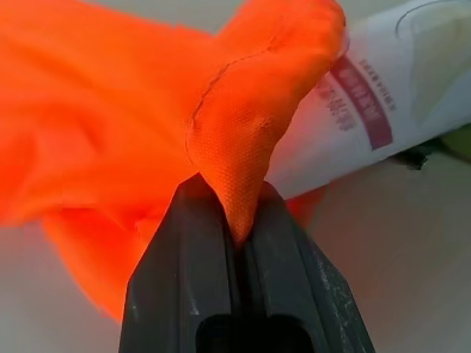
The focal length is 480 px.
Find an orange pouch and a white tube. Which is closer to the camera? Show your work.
Orange pouch: pixel (61, 110), depth: about 14.9 cm
White tube: pixel (441, 61), depth: about 12.3 cm
Depths: 12.3 < 14.9
Answer: white tube
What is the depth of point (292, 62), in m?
0.097
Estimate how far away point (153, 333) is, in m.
0.061
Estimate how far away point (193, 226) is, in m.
0.073
